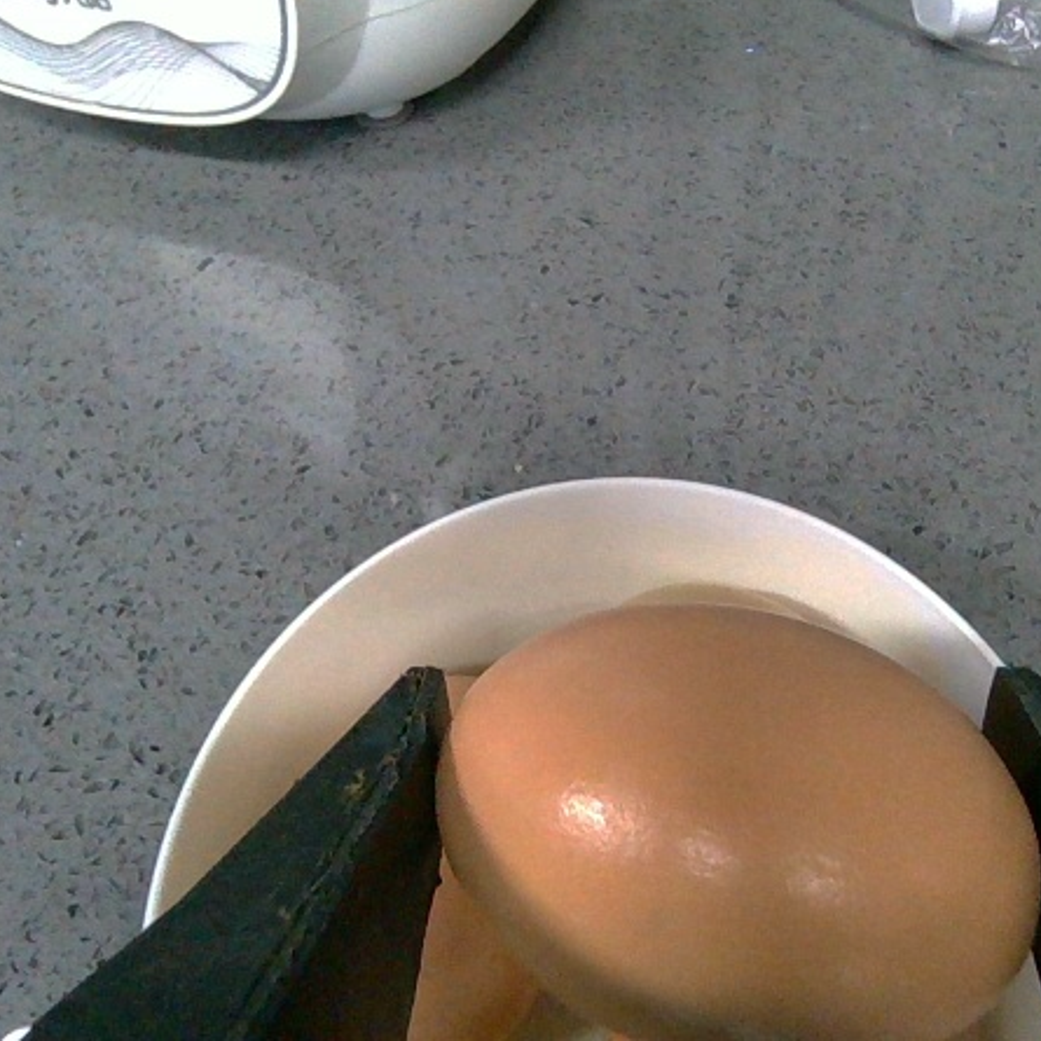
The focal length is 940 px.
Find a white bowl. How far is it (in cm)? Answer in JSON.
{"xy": [520, 562], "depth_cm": 15.0}
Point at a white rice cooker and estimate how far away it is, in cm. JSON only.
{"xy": [167, 22], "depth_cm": 23.4}
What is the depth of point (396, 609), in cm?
14.3
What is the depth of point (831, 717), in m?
0.084
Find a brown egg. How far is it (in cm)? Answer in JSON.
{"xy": [724, 824], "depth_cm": 7.6}
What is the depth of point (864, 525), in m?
0.201
